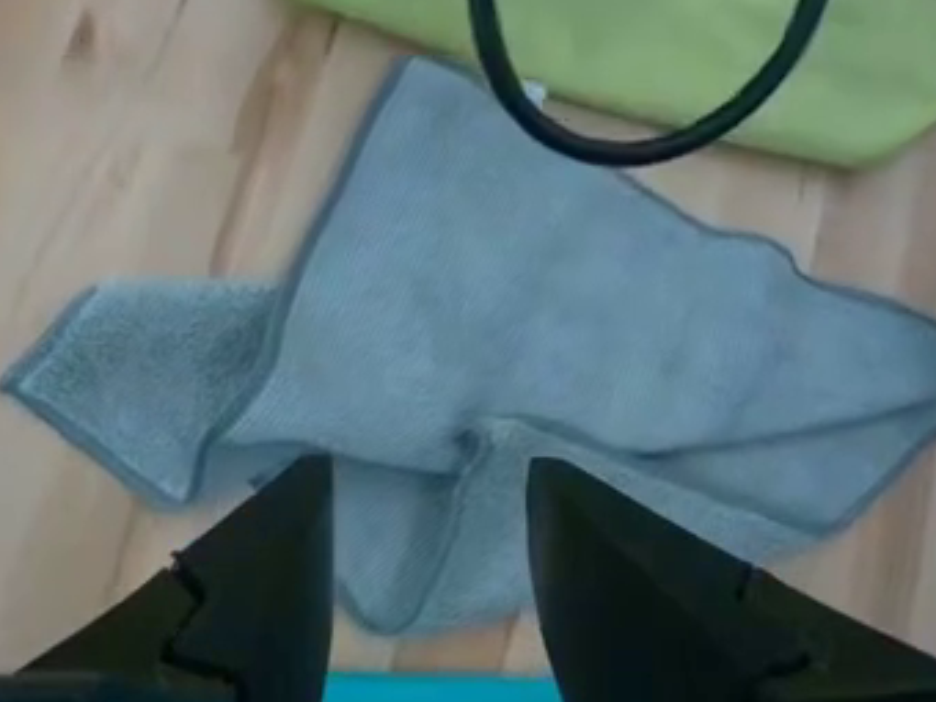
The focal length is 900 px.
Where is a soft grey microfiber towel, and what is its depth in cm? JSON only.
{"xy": [513, 317], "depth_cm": 33.6}
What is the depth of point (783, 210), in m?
0.38
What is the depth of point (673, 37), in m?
0.37
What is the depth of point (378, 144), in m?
0.33
